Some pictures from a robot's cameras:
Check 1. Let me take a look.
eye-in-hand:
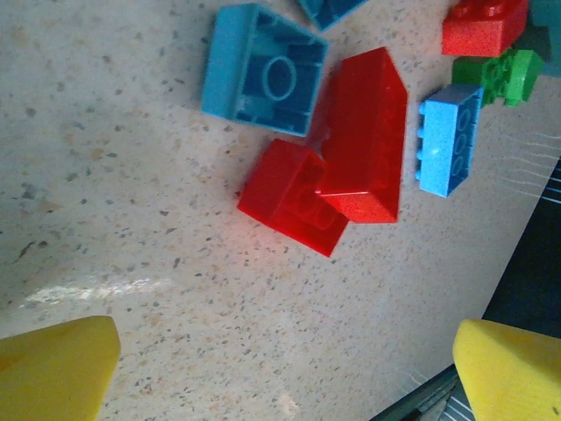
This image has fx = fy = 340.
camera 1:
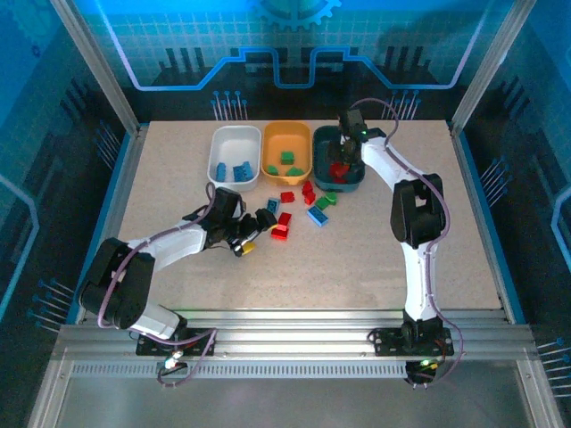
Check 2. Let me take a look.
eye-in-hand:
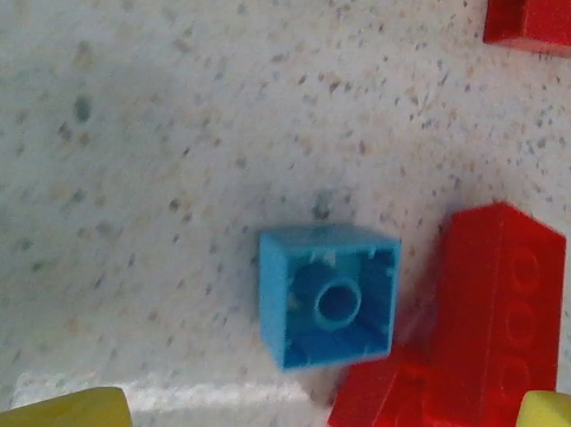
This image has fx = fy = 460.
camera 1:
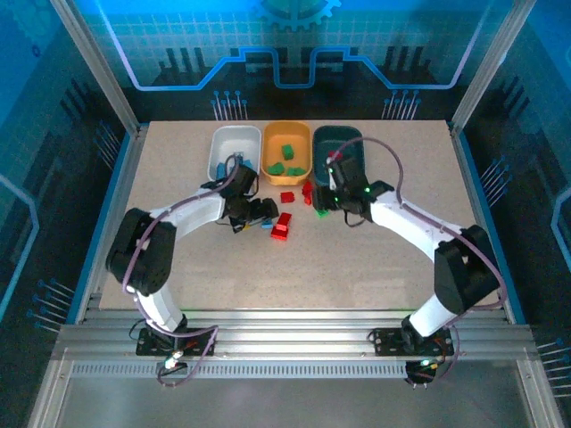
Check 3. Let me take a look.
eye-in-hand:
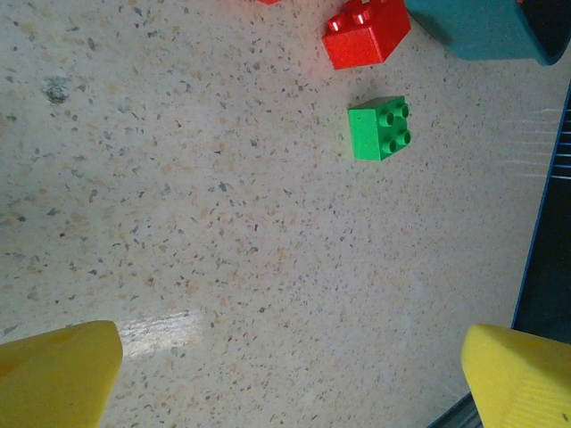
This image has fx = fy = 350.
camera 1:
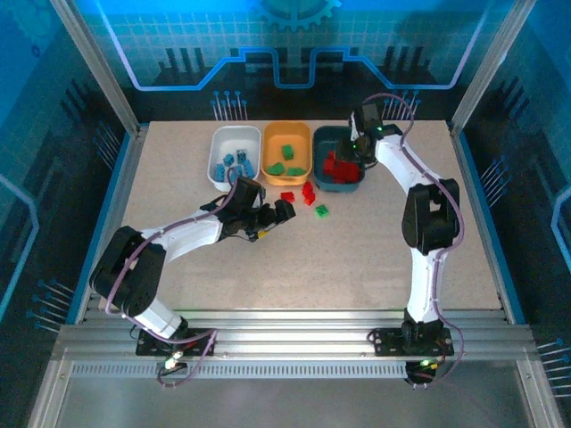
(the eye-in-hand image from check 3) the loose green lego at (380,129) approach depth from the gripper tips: 0.13 m.
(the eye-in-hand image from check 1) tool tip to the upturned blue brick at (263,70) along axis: 0.04 m.
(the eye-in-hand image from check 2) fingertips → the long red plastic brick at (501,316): 0.06 m.
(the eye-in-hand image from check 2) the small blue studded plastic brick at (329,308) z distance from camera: 0.12 m.
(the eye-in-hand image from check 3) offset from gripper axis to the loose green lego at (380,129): Right: 0.05 m, then up: 0.03 m.
